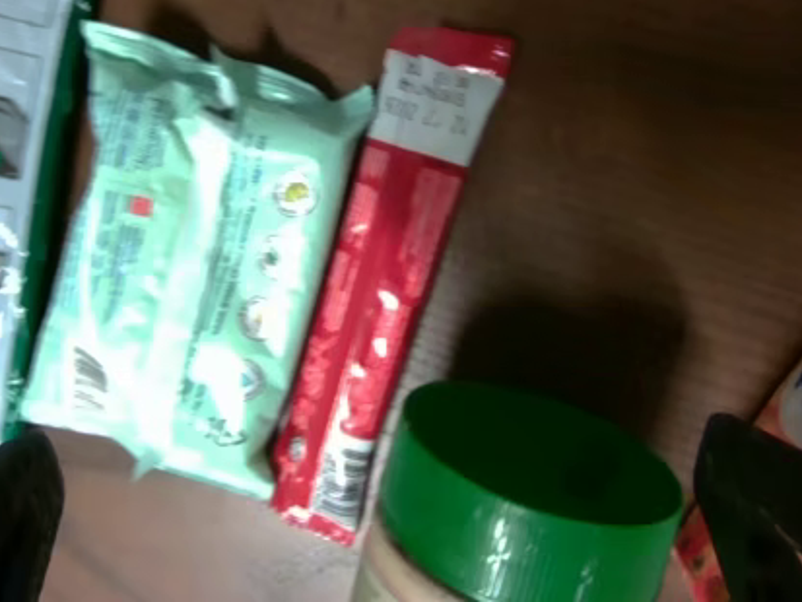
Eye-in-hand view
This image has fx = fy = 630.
Input: Relative to the gripper, how far over to the left or right is the package at pixel (445, 65)? Roughly is fine. Say it as you would aloud.
Output: right twenty-one millimetres
Input: I need to center on the green lid at pixel (533, 501). Shift left or right?
Output: right
Input: Quick one: fingertip distance to the barcode at pixel (346, 463)? Roughly is fine. Say it as you would aloud.
Output: ninety-five millimetres
